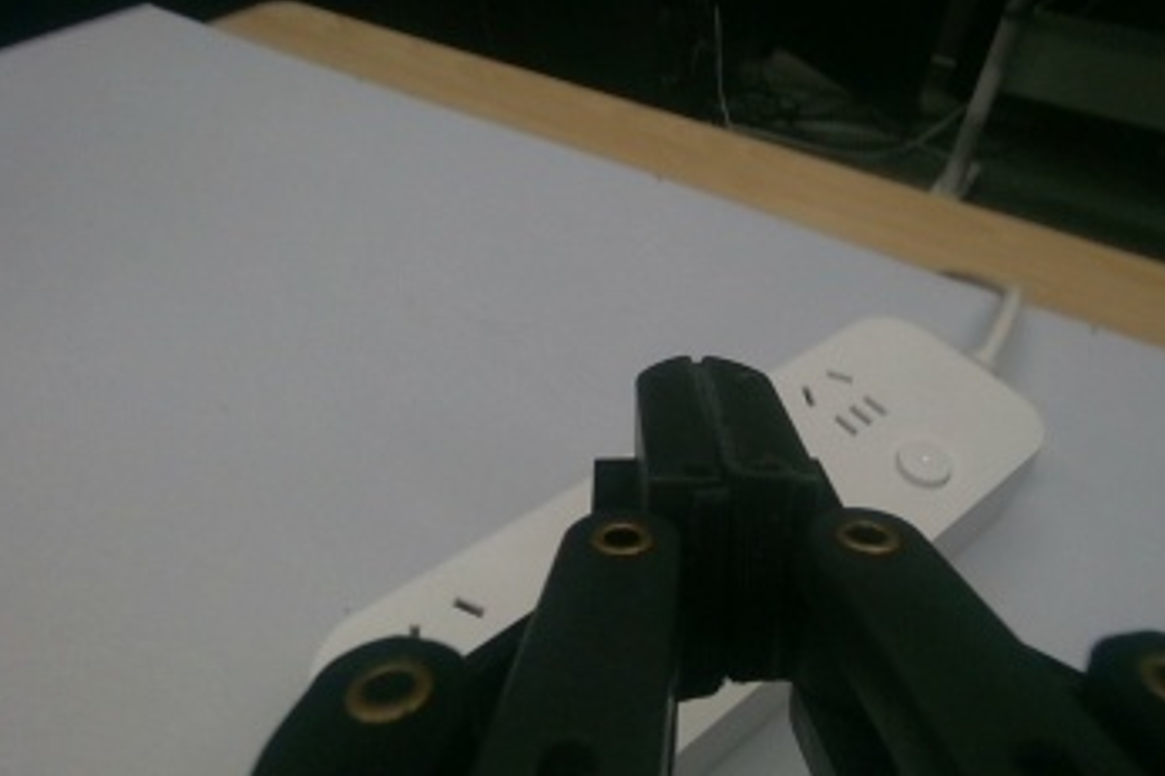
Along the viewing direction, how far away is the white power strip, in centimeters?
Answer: Looks like 20.9cm.
